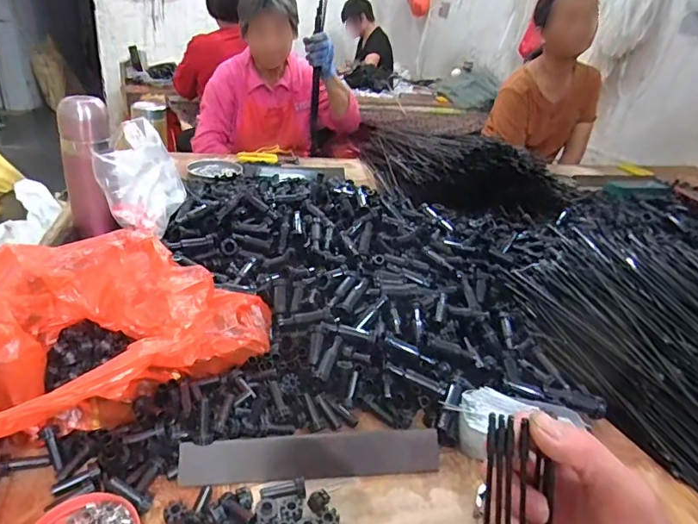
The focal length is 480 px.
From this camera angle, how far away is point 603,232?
3.225 feet

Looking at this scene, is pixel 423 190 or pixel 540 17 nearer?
pixel 423 190

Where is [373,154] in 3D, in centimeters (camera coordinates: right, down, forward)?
(6.6, -30.4, 136.5)

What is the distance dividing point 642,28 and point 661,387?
1942 mm

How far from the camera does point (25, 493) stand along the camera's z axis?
0.39 meters

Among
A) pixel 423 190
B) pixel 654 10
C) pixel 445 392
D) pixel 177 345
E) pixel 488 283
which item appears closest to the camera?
pixel 177 345

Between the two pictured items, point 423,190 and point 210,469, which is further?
point 423,190

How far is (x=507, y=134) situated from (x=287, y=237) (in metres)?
1.15

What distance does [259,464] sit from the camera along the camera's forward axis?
17.02 inches

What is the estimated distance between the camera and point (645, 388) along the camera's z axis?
56.2 cm

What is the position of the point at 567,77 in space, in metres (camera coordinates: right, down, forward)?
(0.713, -0.606, 1.626)

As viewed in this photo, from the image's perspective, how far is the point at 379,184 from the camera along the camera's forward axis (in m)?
1.17

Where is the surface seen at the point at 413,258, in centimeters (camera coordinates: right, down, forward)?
(9.6, -0.5, 73.5)

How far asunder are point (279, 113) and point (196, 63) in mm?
680

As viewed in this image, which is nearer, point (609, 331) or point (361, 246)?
point (609, 331)

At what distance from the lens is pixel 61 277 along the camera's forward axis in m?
0.42

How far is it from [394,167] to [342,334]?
675mm

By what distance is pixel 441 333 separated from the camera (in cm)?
58.1

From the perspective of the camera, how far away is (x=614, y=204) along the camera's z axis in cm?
118.4

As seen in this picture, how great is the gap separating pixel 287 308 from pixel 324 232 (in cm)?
17.2

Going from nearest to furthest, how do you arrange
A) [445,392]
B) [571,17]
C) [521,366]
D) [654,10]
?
[445,392], [521,366], [571,17], [654,10]

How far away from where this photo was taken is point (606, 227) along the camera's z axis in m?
1.01

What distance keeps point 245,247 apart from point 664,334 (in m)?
0.56
